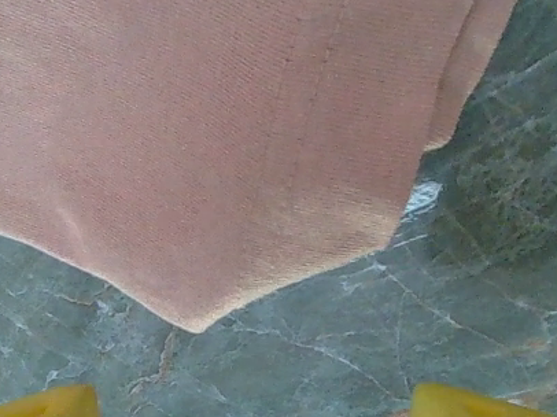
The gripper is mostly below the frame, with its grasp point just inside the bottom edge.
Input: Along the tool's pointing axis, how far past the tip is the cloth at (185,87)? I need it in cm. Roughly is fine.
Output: 4 cm
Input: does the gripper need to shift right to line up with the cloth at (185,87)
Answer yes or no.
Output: no
